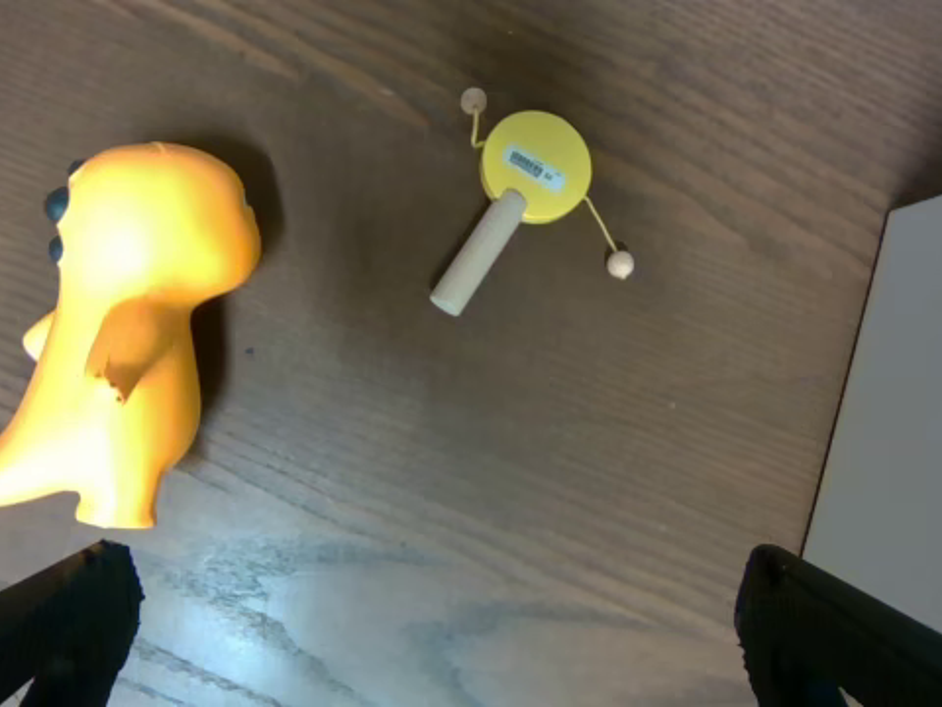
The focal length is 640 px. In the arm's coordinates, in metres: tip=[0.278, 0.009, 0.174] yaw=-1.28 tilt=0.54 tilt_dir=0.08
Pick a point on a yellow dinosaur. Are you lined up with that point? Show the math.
Yellow dinosaur: pixel (156, 252)
Where the gripper would land: (373, 459)
Error right in the picture ≈ -0.078 m
Error up in the picture ≈ 0.075 m
Picture right, in the arm's axes = (cos(yaw), sin(yaw)) = (cos(-1.28), sin(-1.28)) = (0.287, -0.958)
Picture up, in the arm's axes = (-sin(yaw), cos(yaw)) = (0.958, 0.287)
Move = error right × picture right + error up × picture up = -0.078 × (0.287, -0.958) + 0.075 × (0.958, 0.287) = (0.049, 0.096) m
New position = tip + move = (0.278, 0.009) + (0.049, 0.096) = (0.327, 0.105) m
Distance to move = √(0.049² + 0.096²) = 0.108 m
Lined up (within 0.02 m)? 0.108 ≥ 0.02, so no
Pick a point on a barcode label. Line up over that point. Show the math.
Barcode label: pixel (523, 160)
Where the gripper would land: (373, 459)
Error right in the picture ≈ 0.062 m
Error up in the picture ≈ 0.132 m
Picture right, in the arm's axes = (cos(yaw), sin(yaw)) = (cos(-1.28), sin(-1.28)) = (0.287, -0.958)
Picture up, in the arm's axes = (-sin(yaw), cos(yaw)) = (0.958, 0.287)
Move = error right × picture right + error up × picture up = 0.062 × (0.287, -0.958) + 0.132 × (0.958, 0.287) = (0.144, -0.022) m
New position = tip + move = (0.278, 0.009) + (0.144, -0.022) = (0.422, -0.013) m
Distance to move = √(0.144² + (-0.022)²) = 0.146 m
Lined up to begin with (within 0.02 m)? 0.146 ≥ 0.02, so no
